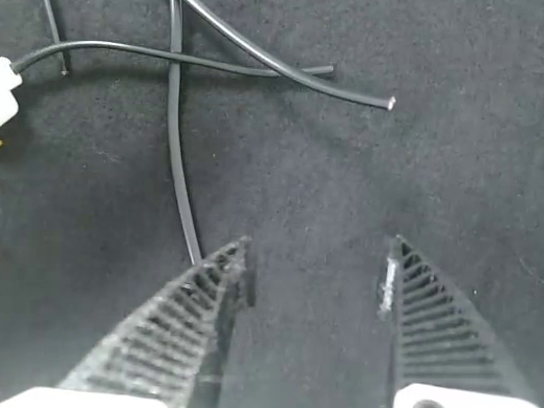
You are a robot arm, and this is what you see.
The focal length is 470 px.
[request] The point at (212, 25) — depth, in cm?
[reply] Approximately 19.4 centimeters.
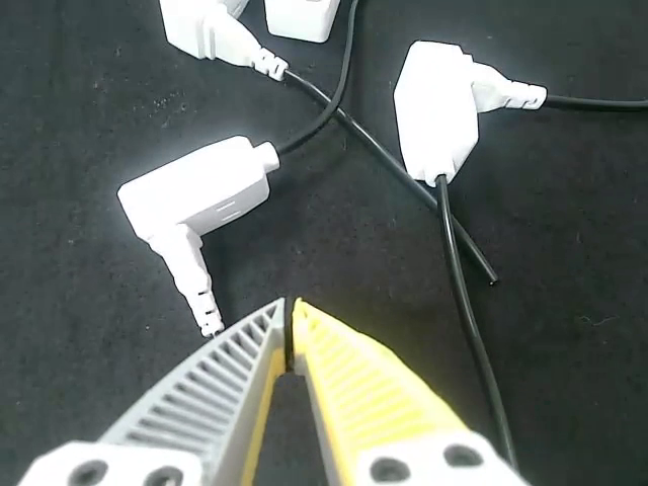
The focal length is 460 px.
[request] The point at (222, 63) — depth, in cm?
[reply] Approximately 21.4 centimeters.
